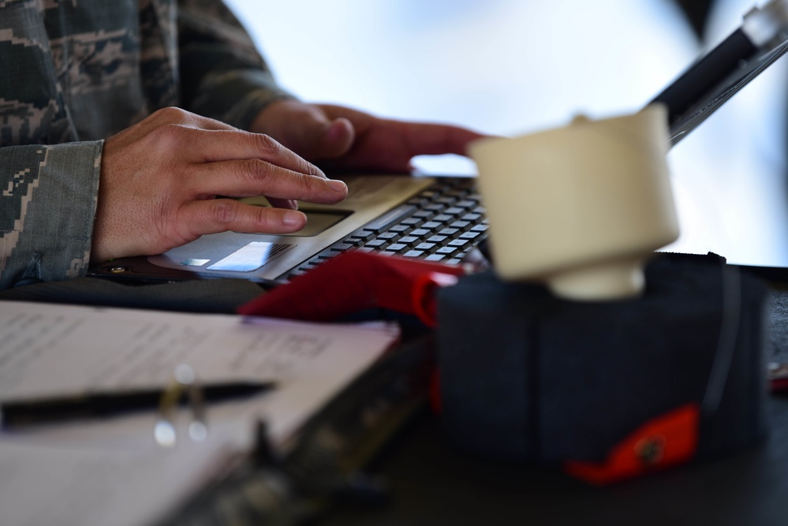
Of the two, the laptop keyboard near (420, 226) and the black fabric pouch near (603, 363), which is closest to the camera?
Pretty sure it's the black fabric pouch.

Quick question, how long is the black fabric pouch near (603, 363) in centimetres?
13.3 cm end to end.

What is the Euclidean distance between the black fabric pouch near (603, 363) and the laptop keyboard near (420, 226) in centimetres?
About 34.3 cm, straight-line.

